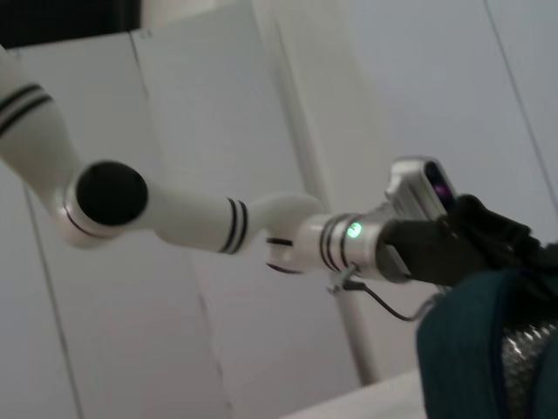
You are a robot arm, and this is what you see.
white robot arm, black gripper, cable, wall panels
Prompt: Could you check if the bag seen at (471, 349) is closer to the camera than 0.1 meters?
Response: no

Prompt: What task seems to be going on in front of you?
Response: A robot arm seems to be holding or handling a teal bag with a shiny silver lining.

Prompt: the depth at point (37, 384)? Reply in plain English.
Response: Point (37, 384) has a depth from the camera of 1.44 meters.

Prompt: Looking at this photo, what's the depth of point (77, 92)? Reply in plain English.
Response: The photo places point (77, 92) at a depth of 1.53 meters.

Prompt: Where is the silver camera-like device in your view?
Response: It is mounted on the end of the white robot arm, next to the black gripper.

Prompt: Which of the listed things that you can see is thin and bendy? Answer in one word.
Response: Cable

